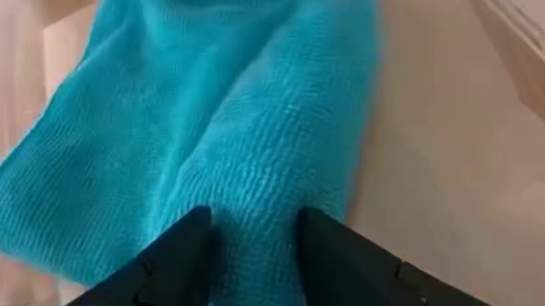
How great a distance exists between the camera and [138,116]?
0.159m

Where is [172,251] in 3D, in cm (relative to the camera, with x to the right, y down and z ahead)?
(-1.8, 1.8, 7.6)

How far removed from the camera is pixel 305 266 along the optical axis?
97 mm

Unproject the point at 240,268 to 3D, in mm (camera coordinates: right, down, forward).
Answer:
(-8, 27, 99)

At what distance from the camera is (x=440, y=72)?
154mm

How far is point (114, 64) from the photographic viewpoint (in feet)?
0.547

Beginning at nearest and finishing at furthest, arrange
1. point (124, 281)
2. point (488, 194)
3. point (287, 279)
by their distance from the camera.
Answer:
1. point (124, 281)
2. point (287, 279)
3. point (488, 194)

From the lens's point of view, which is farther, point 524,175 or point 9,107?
point 9,107

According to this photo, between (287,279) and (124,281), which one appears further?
(287,279)

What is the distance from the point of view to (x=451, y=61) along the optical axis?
15.5 cm

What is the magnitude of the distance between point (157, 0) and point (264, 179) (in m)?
0.106

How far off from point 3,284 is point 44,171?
48 millimetres

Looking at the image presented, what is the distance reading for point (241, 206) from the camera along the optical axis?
4.10 inches

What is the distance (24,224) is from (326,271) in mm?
109

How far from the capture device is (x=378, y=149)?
14.4 centimetres

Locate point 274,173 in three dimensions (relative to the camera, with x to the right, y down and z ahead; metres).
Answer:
(0.000, 0.005, 0.108)

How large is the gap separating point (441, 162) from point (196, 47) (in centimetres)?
9.6

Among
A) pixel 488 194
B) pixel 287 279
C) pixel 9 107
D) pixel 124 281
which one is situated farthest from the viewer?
pixel 9 107

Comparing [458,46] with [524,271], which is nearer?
[524,271]

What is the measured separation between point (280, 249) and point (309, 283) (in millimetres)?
11

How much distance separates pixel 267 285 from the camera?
9.9 cm

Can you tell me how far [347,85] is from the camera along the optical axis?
12.9cm
